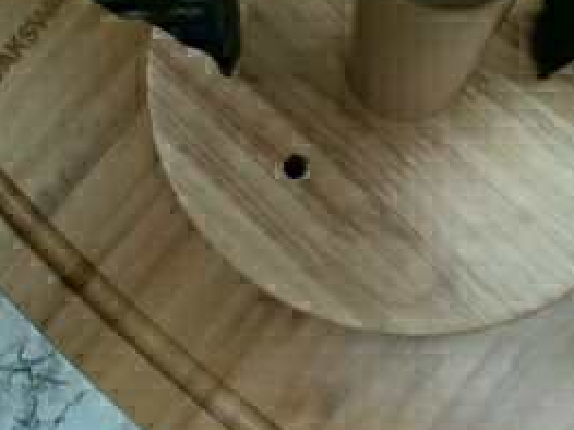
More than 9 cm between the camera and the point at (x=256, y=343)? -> yep
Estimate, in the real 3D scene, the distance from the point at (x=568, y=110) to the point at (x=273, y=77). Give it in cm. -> 7.7 cm
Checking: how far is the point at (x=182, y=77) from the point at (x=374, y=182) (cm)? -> 5.9 cm
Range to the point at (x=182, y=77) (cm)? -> 18.2 cm
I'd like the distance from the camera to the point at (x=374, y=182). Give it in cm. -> 17.7 cm
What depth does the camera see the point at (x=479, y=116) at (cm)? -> 17.8 cm
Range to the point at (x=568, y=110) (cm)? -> 17.8 cm
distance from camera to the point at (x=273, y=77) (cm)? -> 18.1 cm
